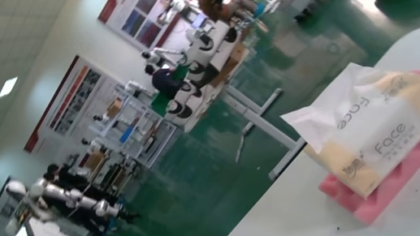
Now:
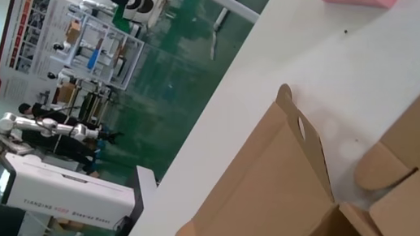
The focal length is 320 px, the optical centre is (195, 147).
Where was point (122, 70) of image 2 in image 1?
[150, 147]
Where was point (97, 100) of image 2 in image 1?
[121, 171]
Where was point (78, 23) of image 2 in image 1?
[120, 101]
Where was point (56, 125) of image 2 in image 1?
[81, 198]
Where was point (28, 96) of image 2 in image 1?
[58, 156]
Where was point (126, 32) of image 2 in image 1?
[161, 116]
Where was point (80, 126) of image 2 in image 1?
[103, 202]
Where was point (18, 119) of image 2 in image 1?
[49, 187]
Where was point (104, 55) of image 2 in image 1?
[137, 131]
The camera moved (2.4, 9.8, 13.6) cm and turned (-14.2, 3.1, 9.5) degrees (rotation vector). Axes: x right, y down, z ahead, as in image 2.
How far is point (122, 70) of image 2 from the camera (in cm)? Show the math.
In image 1: (150, 147)
Lens distortion: small
Without the rotation = (150, 147) rotated by (14.2, -3.1, -9.5) degrees = (125, 75)
Parallax in y = 75 − 70 = 5 px, too small to triangulate
Depth ≈ 610.0 cm
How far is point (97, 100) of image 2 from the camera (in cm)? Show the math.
In image 1: (121, 171)
Lens distortion: small
Without the rotation = (121, 171) rotated by (14.2, -3.1, -9.5) degrees = (100, 105)
Parallax in y = 105 − 100 = 5 px, too small to triangulate
Depth ≈ 631.9 cm
